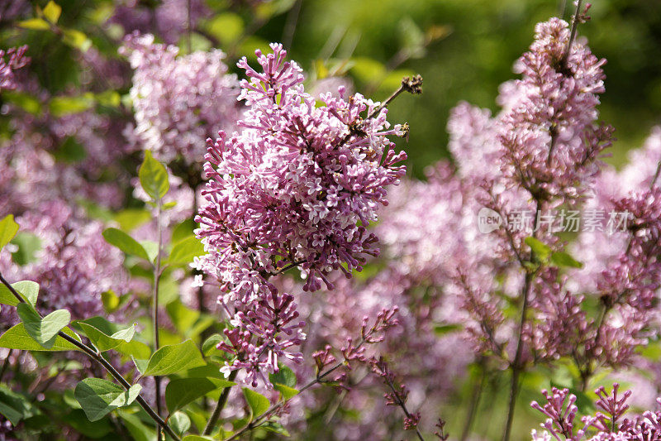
How far does the camera sit from the pink lilac flower cluster located at (x=530, y=182)? In mm, please. Roughly is fine. -> 402 mm
Looking at this photo, what's the depth of the green leaf located at (x=190, y=390)? In mm, please. Roughly is fine. -> 345 mm
Depth estimate for the spot at pixel (x=354, y=233), please. In mm, please. Roughly is fine. -> 325 mm
Work out which of the spot at pixel (x=558, y=333) and the spot at pixel (x=45, y=329) is closer to the camera. -> The spot at pixel (x=45, y=329)
